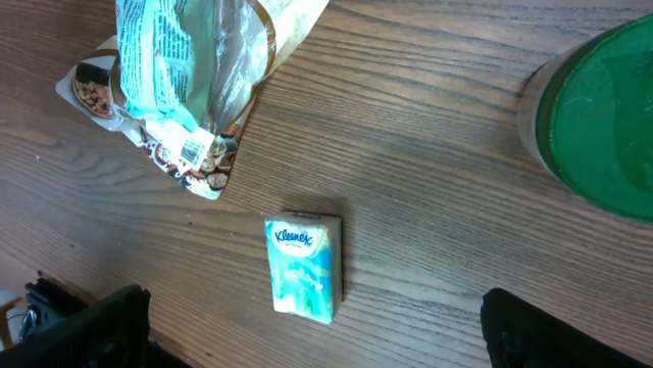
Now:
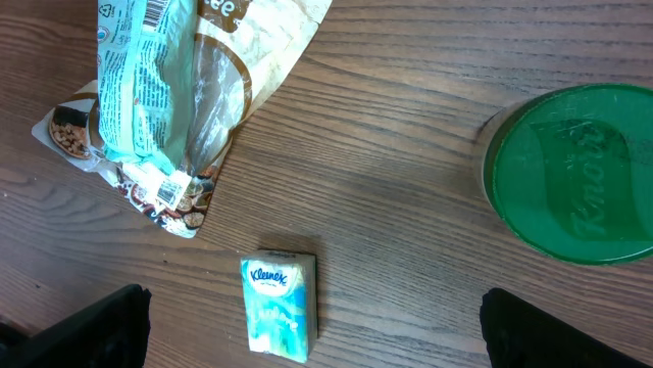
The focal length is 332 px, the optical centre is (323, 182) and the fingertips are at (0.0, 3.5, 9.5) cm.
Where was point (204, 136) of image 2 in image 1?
[227, 92]
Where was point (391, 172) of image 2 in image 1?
[424, 129]
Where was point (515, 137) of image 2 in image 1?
[582, 74]
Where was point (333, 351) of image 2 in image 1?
[357, 314]
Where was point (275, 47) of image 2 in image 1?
out of view
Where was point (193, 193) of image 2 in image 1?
[216, 153]
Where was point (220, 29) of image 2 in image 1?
out of view
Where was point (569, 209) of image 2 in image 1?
[642, 158]
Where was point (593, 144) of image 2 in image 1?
out of view
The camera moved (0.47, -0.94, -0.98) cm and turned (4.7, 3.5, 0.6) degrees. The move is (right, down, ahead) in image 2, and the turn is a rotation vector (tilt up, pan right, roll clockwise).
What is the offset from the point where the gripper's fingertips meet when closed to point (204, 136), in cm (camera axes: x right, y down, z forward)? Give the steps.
In image 1: (227, 92)
Lens distortion: small
Without the rotation = (227, 92) rotated by (-4.7, -3.5, -0.6) degrees = (206, 120)
Disparity in y = 120 - 136 = -16 px
Pixels from centre = 120 - 182 = -62 px
Depth = (focal length * move down - pixels from centre * move ahead) / disparity = (332 * (-0.94) - (-62) * (-0.98)) / (-16) = (-312.08 - 60.76) / (-16) = -372.84 / (-16) = 23.3 cm
Right of the camera = (x - centre x) * depth / focal length = (204 - 323) * 23.3 / 332 = -8.4 cm
Down from the camera = (y - centre y) * depth / focal length = (136 - 182) * 23.3 / 332 = -3.2 cm
From the fingertips = (right, down, depth) - fingertips = (-8.4, -3.2, 23.3) - (0.0, 3.5, 9.5) = (-8.4, -6.7, 13.8) cm
Between the fingers? no
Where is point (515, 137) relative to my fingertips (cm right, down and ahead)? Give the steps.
In image 1: (582, 74)
Lens distortion: small
Without the rotation = (582, 74) rotated by (-4.7, -3.5, -0.6) degrees = (545, 105)
Disparity in y = 105 - 137 = -32 px
Pixels from centre = 105 - 182 = -77 px
Depth = (focal length * move down - pixels from centre * move ahead) / disparity = (332 * (-0.94) - (-77) * (-0.98)) / (-32) = (-312.08 - 75.46) / (-32) = -387.54 / (-32) = 12.1 cm
Right of the camera = (x - centre x) * depth / focal length = (515 - 323) * 12.1 / 332 = 7.0 cm
Down from the camera = (y - centre y) * depth / focal length = (137 - 182) * 12.1 / 332 = -1.6 cm
From the fingertips = (right, down, depth) - fingertips = (7.0, -1.6, 12.1) - (0.0, 3.5, 9.5) = (7.0, -5.1, 2.6) cm
Between the fingers? no
